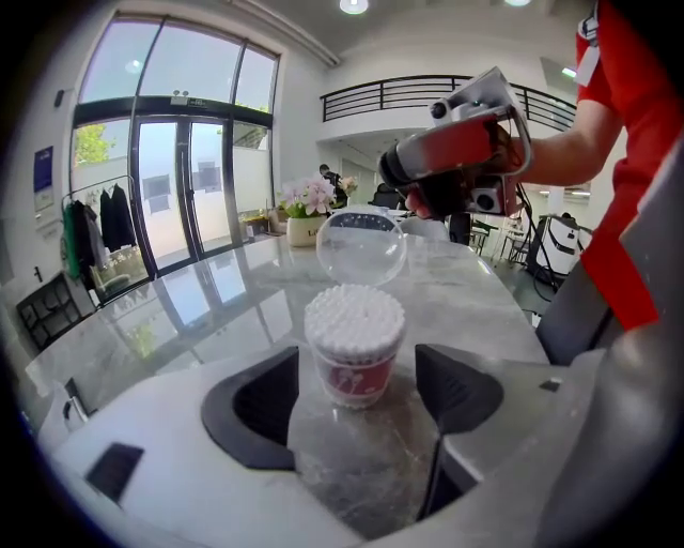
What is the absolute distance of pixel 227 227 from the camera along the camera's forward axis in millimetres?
2313

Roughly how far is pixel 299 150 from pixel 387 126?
1842 millimetres

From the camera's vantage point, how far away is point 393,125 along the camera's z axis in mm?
2398

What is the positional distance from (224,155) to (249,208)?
1.002 metres

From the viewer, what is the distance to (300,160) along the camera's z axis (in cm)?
299.8

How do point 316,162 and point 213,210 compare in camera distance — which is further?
point 316,162

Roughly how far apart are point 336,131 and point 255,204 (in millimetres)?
2349

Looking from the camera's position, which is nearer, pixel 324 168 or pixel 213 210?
pixel 213 210

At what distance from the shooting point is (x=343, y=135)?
287.1cm

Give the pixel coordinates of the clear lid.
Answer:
[360,246]

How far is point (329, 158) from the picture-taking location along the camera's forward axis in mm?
3715

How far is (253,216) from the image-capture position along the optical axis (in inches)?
102.94

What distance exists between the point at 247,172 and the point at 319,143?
6.263 feet

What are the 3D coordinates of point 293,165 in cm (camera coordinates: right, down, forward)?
(-117.0, -217.7, 289.7)

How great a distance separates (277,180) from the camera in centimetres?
277.4

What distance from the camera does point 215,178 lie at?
1.882 meters

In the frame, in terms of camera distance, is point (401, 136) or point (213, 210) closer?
point (213, 210)

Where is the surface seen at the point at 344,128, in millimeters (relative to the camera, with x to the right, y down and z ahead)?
(-115, -3029, 2802)
